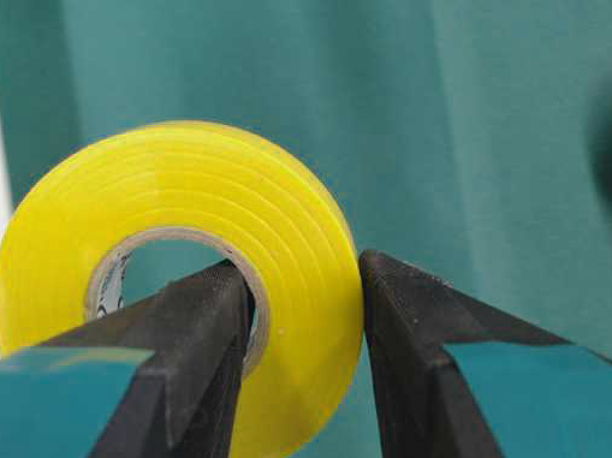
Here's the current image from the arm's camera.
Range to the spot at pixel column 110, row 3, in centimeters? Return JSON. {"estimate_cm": 25.2}
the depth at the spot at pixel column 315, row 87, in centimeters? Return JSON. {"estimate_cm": 25.2}
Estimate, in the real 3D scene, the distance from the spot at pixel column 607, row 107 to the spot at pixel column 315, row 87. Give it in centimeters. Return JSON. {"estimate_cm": 9.6}
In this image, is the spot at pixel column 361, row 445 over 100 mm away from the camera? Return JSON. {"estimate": true}
